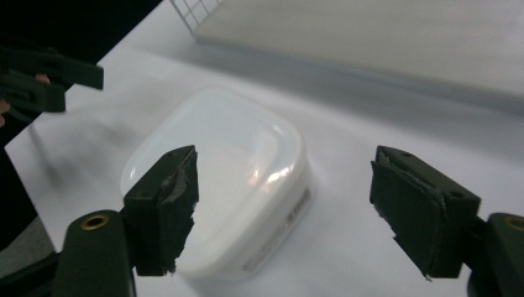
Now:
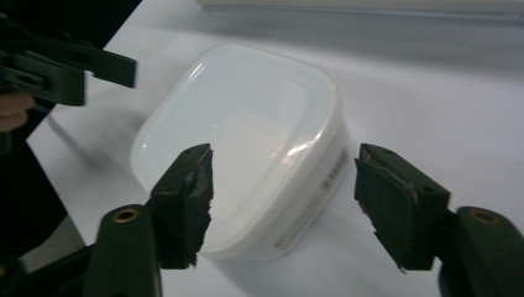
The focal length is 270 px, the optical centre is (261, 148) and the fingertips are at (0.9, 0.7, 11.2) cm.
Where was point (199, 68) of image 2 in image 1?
[191, 106]
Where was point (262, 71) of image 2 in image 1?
[244, 116]
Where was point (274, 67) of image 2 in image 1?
[255, 114]
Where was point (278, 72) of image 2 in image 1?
[257, 119]
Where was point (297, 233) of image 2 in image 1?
[262, 258]
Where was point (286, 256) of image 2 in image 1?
[252, 278]
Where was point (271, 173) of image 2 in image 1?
[249, 200]
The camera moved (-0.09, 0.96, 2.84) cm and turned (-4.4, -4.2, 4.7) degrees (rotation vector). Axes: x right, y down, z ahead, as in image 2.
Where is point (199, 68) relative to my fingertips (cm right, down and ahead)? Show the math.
Same point in image 1: (191, 106)
Lens distortion: small
Without the rotation = (191, 106) rotated by (4.4, 4.2, -4.7) degrees = (207, 90)
Shift in y = 90 - 68 = 22 px
Pixels from centre = 90 - 148 = -58 px
Depth = (focal length · move down - pixels from centre · move ahead) / shift = (270 · 0.96 - (-58) · 2.84) / 22 = (259.2 - (-164.72)) / 22 = 423.92 / 22 = 19.3 cm
Right of the camera = (x - centre x) · depth / focal length = (199 - 261) · 19.3 / 270 = -4.4 cm
Down from the camera = (y - centre y) · depth / focal length = (68 - 148) · 19.3 / 270 = -5.7 cm
From the fingertips = (right, down, depth) - fingertips = (-4.4, -5.7, 19.3) - (0.9, 0.7, 11.2) = (-5.3, -6.4, 8.1) cm
Would closing now pinch that exact spot? no
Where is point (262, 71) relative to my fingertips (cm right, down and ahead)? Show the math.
Same point in image 1: (244, 116)
Lens distortion: small
Without the rotation = (244, 116) rotated by (4.4, 4.2, -4.7) degrees = (260, 96)
Shift in y = 96 - 71 = 25 px
Pixels from centre = 96 - 148 = -52 px
Depth = (focal length · move down - pixels from centre · move ahead) / shift = (270 · 0.96 - (-52) · 2.84) / 25 = (259.2 - (-147.68)) / 25 = 406.88 / 25 = 16.3 cm
Right of the camera = (x - centre x) · depth / focal length = (262 - 261) · 16.3 / 270 = 0.1 cm
Down from the camera = (y - centre y) · depth / focal length = (71 - 148) · 16.3 / 270 = -4.6 cm
From the fingertips = (right, down, depth) - fingertips = (0.1, -4.6, 16.3) - (0.9, 0.7, 11.2) = (-0.8, -5.3, 5.1) cm
Would closing now pinch that exact spot? no
